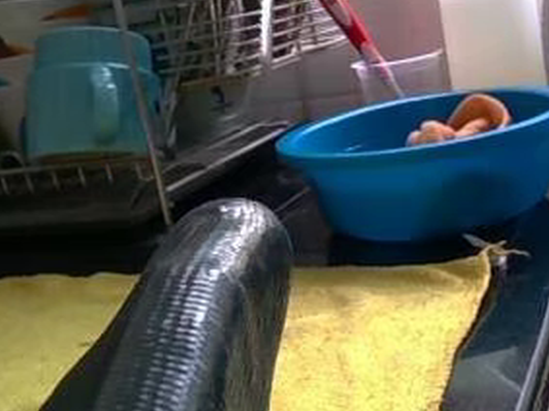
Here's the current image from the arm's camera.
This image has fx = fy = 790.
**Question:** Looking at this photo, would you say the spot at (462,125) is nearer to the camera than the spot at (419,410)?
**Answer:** No

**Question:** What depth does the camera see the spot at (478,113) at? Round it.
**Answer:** 18 inches

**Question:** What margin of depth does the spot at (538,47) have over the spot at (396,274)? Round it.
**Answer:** 6 inches

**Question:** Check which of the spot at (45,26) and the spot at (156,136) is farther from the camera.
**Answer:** The spot at (45,26)

